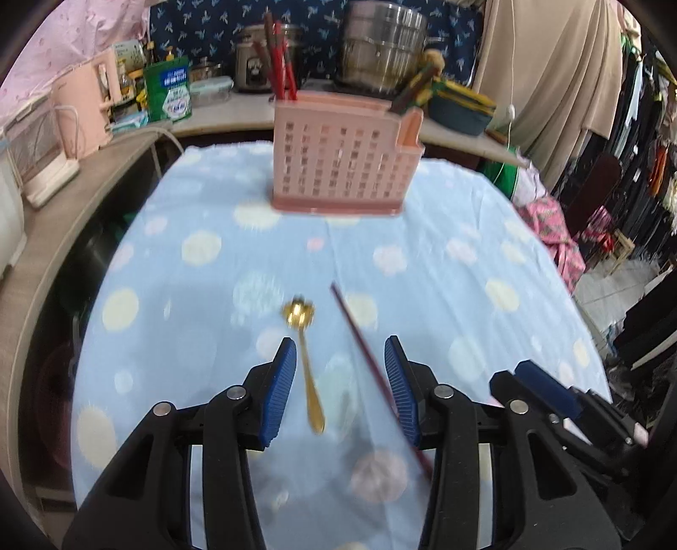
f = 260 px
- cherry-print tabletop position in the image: not in view
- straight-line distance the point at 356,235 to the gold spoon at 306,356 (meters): 0.163
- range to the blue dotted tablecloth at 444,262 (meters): 0.309
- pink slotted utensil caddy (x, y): 344,163
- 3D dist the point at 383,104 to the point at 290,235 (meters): 0.209
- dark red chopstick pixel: 366,351
